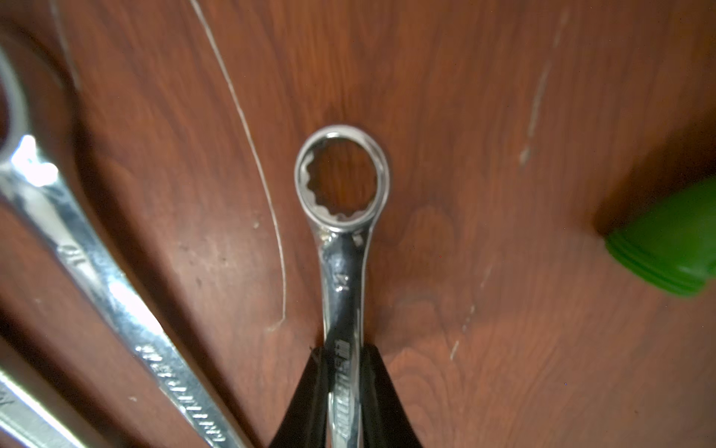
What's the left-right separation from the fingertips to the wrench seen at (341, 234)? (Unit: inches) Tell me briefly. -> Laterally, the wrench seen at (341, 234) lies away from the gripper tips by 0.1 in left.
